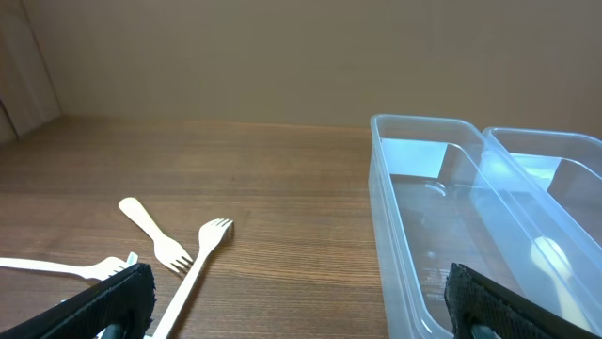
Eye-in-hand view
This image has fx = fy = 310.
How far ahead of the fingertips, along the approach axis, is the white plastic fork located at (172, 255)?
Answer: about 17.0 centimetres
My fingers vs the white plastic fork located at (172, 255): how far apart, left to right?
Answer: left 13.2 centimetres
